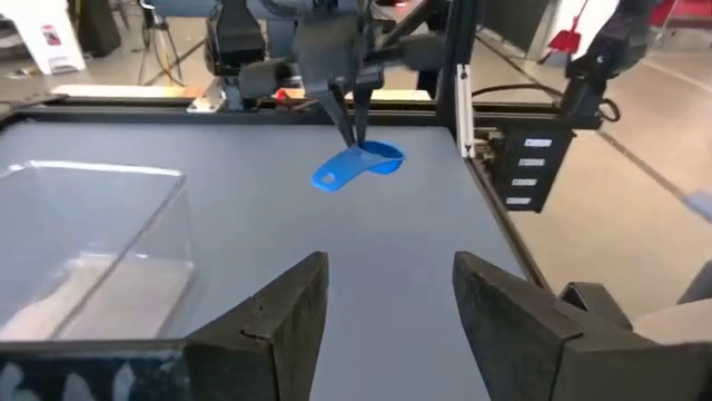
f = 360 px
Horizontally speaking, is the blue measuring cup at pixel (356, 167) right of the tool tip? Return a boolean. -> False
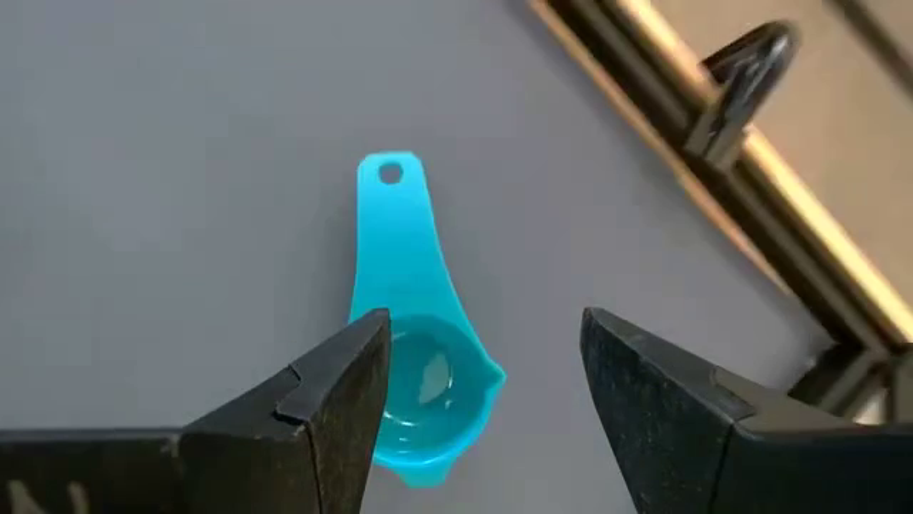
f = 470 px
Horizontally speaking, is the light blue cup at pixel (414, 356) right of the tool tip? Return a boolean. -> False
